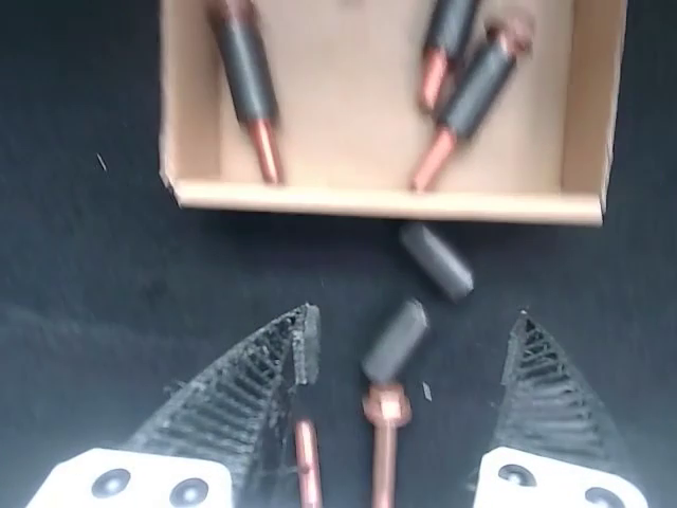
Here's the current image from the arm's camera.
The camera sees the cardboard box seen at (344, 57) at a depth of 20.6 centimeters.
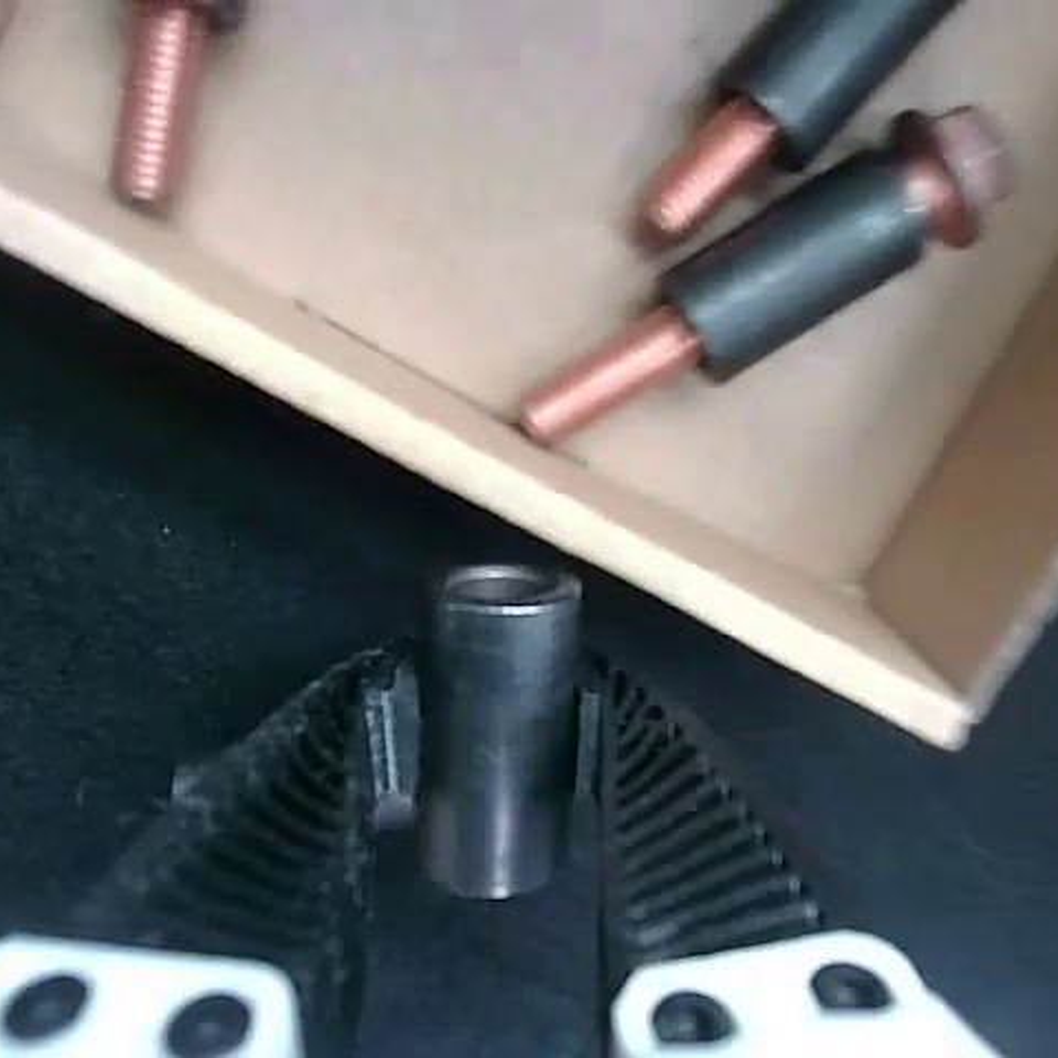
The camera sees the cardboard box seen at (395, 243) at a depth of 14.9 centimeters.
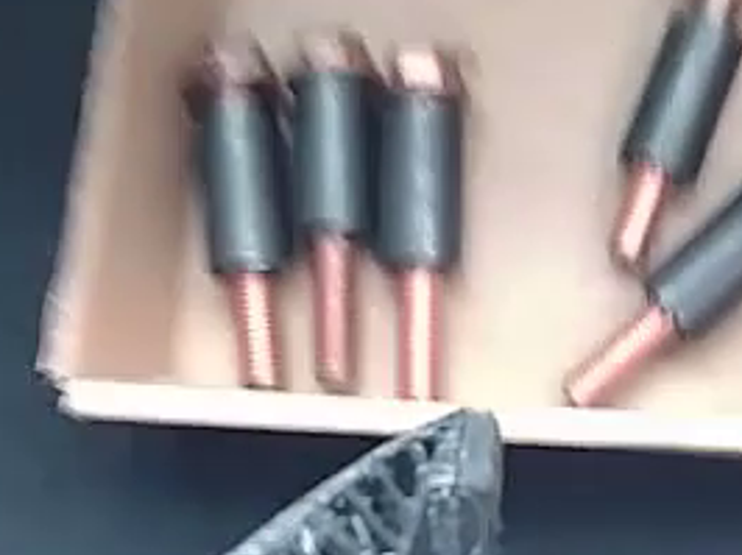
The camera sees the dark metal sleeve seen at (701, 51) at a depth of 26.6 centimeters.
